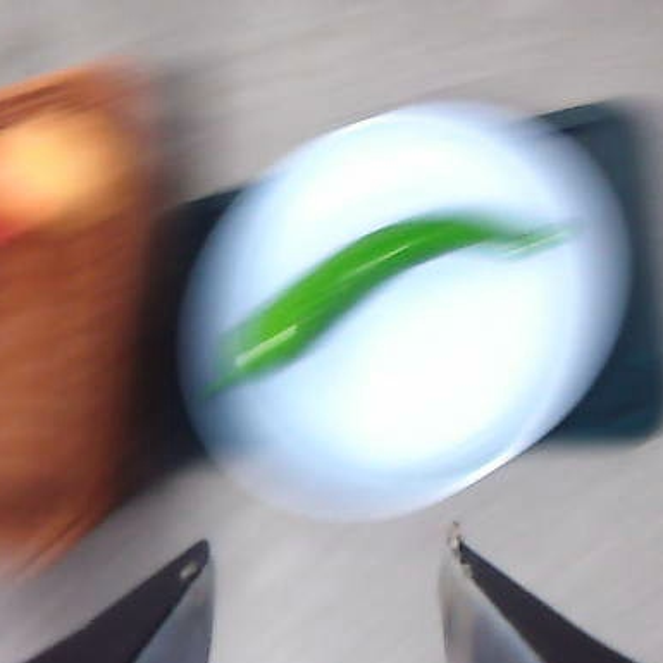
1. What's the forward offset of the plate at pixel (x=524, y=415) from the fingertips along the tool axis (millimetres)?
I'd say 201 mm.
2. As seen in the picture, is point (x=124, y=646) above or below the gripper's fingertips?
Point (x=124, y=646) appears below the gripper's fingertips in the picture.
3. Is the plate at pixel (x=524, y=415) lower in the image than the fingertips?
No.
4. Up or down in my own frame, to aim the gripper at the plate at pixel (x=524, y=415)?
In the gripper's own frame, pointing straight at the plate at pixel (x=524, y=415) requires the gripper to move down.
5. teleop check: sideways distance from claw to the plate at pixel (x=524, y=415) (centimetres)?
8.6 cm right to line up with the plate at pixel (x=524, y=415).
